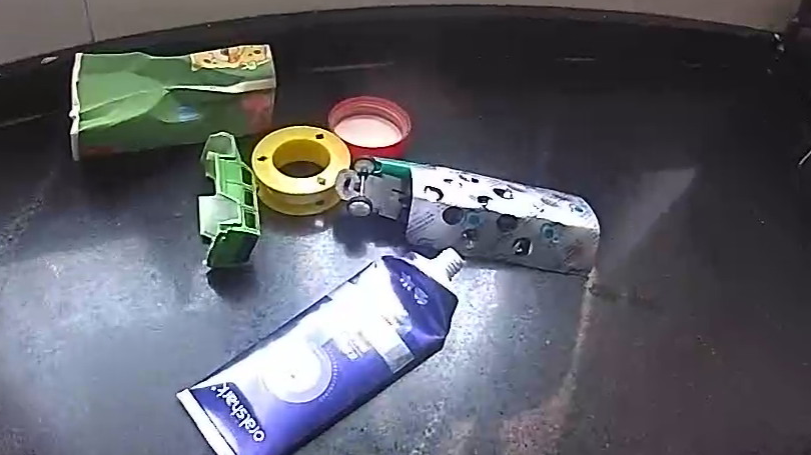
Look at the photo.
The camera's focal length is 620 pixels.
Q1. A tight bounding box around the blue toothpaste tube at pixel x=322, y=372 must grow to also include the silver spotted tube at pixel x=488, y=232. Which side edge has to be pushed outward, the left or right one?
Options: left | right
A1. right

Q2. Seen through the back of a slide of this image, which side holds the crumpled green carton at pixel x=172, y=102, right or left?
Options: right | left
A2. right

Q3. Scanning this photo from top to bottom, which of the red lid or the blue toothpaste tube at pixel x=322, y=372 do you reach last?
Options: the blue toothpaste tube | the red lid
A3. the blue toothpaste tube

